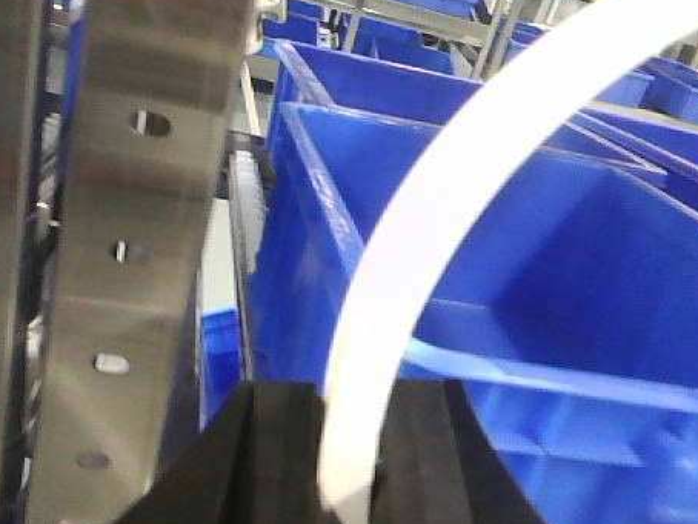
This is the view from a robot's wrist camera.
camera depth of the white PVC pipe at 389,280 ... 0.103m
the spot at pixel 637,20 depth estimate ... 0.094m
estimated depth of the arched PVC pipe at 474,134 ... 0.098m
Distance (the white PVC pipe at 389,280, the arched PVC pipe at 474,134) ... 0.023m
depth to the spot at pixel 49,454 ... 0.287m
depth of the spot at pixel 82,40 ... 0.213m
the spot at pixel 549,43 depth value ... 0.096m
